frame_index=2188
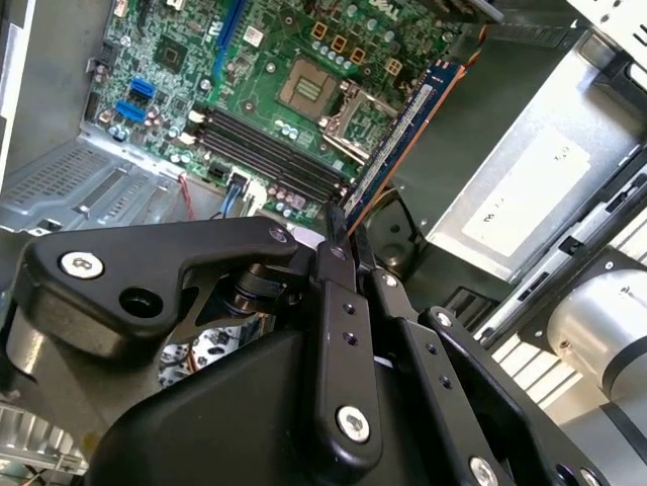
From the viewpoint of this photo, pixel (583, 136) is 23.0 centimetres away.
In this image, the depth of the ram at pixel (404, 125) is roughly 13.4 centimetres.
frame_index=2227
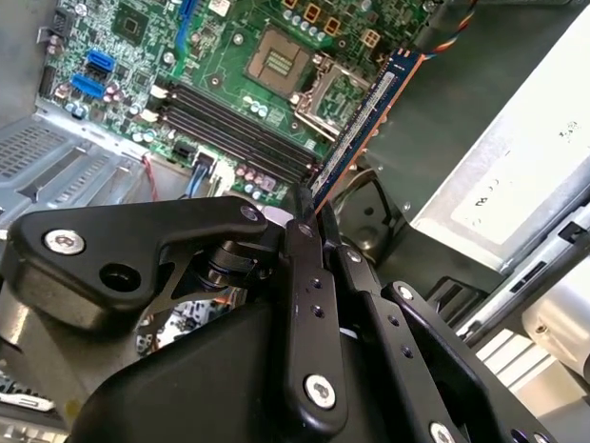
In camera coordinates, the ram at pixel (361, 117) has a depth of 14.2 centimetres.
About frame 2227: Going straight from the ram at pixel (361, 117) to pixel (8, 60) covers 24.3 centimetres.
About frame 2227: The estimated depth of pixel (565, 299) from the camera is 43.3 centimetres.
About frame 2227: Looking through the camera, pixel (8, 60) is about 24.1 centimetres away.
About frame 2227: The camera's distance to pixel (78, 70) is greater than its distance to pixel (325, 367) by 22.2 centimetres.
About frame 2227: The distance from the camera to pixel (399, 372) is 7.5 centimetres.
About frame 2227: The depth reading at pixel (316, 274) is 9.8 centimetres.
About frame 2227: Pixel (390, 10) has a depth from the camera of 28.6 centimetres.
